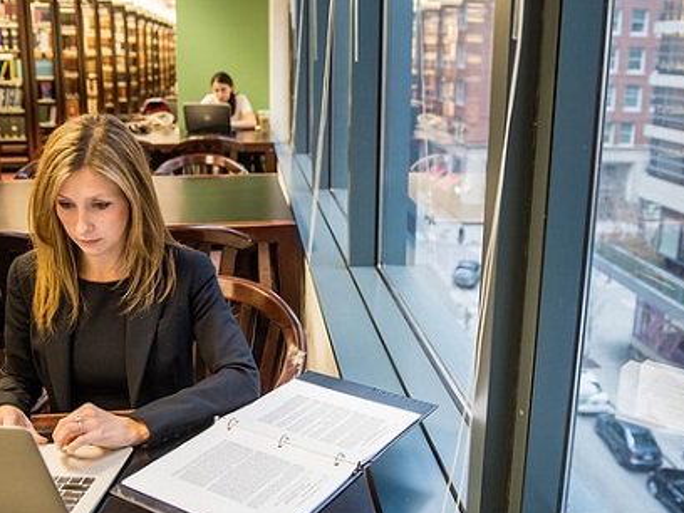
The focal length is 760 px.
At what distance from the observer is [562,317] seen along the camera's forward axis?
935 millimetres

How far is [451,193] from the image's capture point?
6.78 feet

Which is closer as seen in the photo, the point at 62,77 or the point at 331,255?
the point at 331,255

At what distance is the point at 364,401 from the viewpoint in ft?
4.22

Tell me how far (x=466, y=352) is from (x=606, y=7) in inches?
37.9

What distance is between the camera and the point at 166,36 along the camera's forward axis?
22787mm

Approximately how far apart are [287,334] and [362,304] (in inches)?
23.5

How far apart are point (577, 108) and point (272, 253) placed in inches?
83.4

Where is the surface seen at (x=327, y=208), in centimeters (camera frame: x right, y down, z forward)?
(-6, -22, 344)

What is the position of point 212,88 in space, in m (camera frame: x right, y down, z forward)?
(-1.15, -1.50, 6.81)

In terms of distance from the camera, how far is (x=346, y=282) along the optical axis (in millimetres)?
2406

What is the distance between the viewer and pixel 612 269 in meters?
0.98

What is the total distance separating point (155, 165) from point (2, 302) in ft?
7.69

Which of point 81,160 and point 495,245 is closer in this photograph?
point 495,245

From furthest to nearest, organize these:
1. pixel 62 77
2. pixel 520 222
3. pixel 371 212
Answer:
pixel 62 77 → pixel 371 212 → pixel 520 222

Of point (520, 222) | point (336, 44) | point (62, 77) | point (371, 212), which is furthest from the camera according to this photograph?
point (62, 77)

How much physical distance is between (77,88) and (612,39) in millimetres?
10919

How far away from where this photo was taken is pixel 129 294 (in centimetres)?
151

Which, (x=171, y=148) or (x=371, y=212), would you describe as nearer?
(x=371, y=212)

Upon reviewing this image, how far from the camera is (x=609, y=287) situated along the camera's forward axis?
3.25 feet

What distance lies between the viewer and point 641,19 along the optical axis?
0.90 metres

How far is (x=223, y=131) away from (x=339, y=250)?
2.97 metres

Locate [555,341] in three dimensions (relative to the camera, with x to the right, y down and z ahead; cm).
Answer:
(27, 11, 94)
